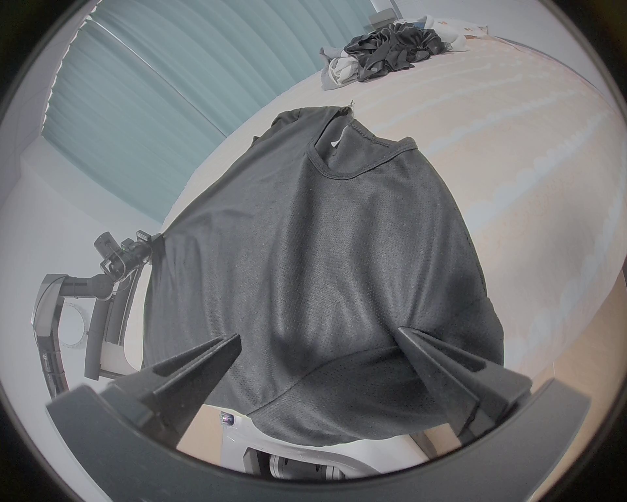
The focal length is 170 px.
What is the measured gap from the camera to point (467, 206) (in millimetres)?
84

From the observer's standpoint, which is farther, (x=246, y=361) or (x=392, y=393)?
(x=246, y=361)

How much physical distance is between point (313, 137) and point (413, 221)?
0.195 metres

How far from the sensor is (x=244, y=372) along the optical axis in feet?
0.358

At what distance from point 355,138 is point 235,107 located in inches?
63.57

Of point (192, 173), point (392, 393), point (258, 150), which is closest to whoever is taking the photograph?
point (392, 393)

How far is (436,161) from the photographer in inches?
4.31

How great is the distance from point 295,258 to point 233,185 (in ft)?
0.819

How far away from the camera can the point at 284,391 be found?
0.295 feet

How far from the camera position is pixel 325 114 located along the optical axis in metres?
0.228

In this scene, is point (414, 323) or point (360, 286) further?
point (360, 286)

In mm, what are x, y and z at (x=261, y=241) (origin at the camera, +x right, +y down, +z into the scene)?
(-54, -10, 170)

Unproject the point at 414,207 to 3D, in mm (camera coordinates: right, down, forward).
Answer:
(68, -29, 103)

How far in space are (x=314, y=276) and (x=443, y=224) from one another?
0.297 feet

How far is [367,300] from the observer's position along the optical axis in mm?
92

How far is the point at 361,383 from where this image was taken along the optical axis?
7.4 centimetres

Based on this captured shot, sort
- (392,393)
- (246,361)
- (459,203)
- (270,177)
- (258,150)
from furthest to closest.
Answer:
(258,150)
(270,177)
(246,361)
(459,203)
(392,393)

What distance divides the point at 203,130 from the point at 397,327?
192.9 centimetres

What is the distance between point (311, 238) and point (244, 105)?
1675mm

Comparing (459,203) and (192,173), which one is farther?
(192,173)

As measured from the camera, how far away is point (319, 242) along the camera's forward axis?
0.131m

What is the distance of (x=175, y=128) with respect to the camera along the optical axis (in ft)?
3.563

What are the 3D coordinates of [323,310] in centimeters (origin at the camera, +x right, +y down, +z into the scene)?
(0.6, 3.8, 10.3)
